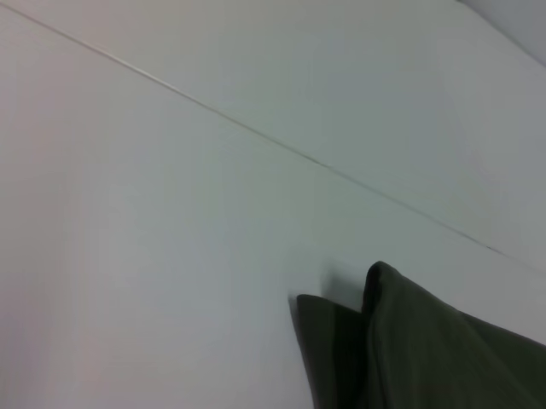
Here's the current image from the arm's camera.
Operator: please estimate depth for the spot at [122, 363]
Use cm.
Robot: 18.5cm.
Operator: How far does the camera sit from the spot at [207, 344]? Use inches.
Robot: 8.2in.
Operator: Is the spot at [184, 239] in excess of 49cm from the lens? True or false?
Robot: False.
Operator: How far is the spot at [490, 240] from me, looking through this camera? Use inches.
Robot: 16.4in.
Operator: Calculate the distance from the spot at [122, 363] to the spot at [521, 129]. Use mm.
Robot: 617mm.
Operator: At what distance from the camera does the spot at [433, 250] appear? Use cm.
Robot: 35.7cm.
